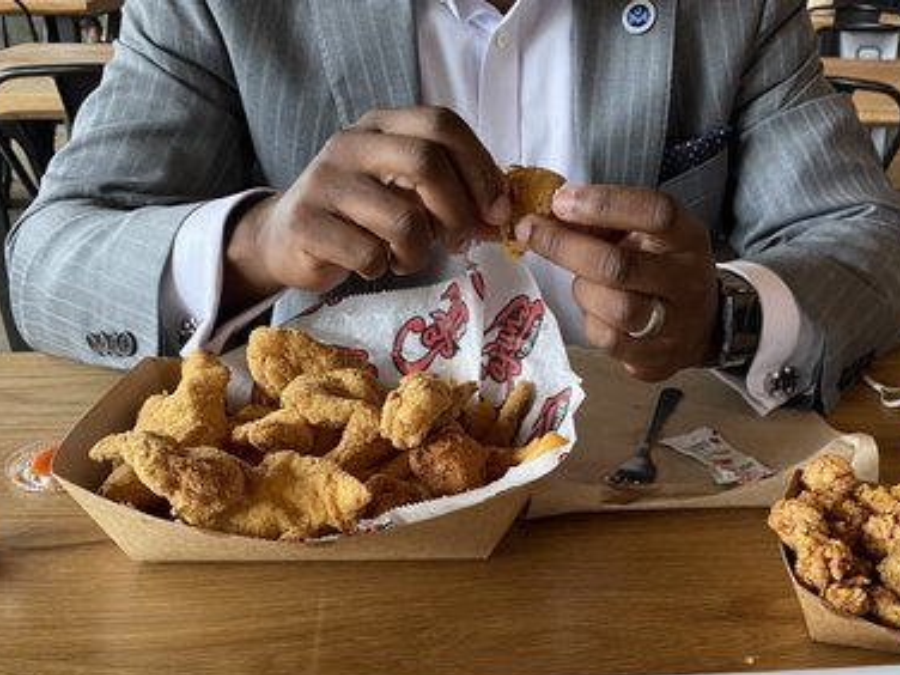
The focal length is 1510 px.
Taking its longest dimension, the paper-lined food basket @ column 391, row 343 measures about 28.4 centimeters.
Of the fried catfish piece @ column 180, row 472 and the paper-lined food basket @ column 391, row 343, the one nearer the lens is the fried catfish piece.
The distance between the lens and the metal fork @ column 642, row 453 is 87.1 centimeters.
